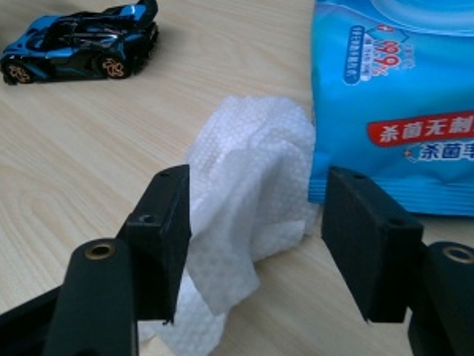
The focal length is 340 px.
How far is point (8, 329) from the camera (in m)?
0.063
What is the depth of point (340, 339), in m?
0.132
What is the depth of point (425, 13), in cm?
15.4
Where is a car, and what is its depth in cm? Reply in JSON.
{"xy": [82, 45], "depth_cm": 26.0}
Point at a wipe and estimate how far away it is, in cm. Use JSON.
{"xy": [436, 102], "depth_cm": 12.7}
